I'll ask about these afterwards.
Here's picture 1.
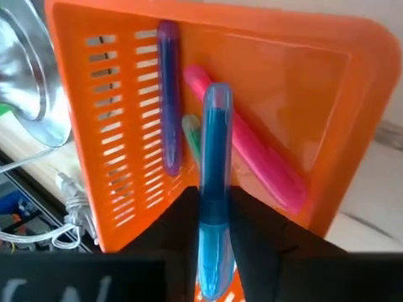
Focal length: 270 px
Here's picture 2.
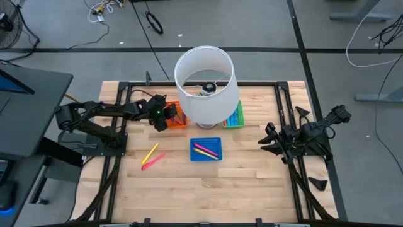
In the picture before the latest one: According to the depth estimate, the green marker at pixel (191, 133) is 14.9 centimetres from the camera.
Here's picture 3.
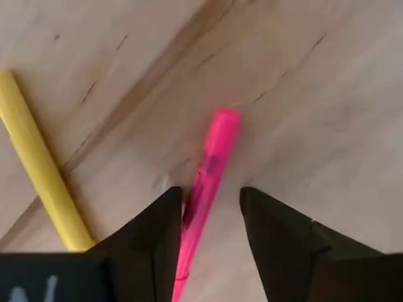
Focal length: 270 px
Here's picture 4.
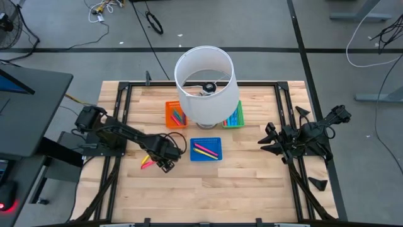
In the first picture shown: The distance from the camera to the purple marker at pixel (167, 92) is 14.4 centimetres.
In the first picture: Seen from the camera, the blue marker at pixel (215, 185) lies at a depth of 9.4 centimetres.
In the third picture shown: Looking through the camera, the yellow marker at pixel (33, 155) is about 9.1 centimetres away.
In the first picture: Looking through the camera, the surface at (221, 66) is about 12.9 centimetres away.
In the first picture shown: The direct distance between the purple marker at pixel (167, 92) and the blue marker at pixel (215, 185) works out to 6.9 centimetres.
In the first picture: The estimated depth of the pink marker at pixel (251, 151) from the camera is 12.8 centimetres.
